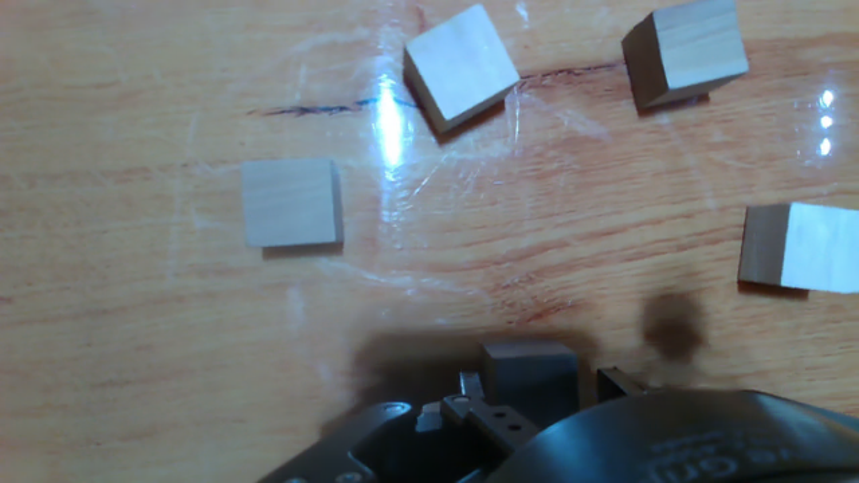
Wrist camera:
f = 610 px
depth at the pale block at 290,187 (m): 0.20
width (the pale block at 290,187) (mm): 32
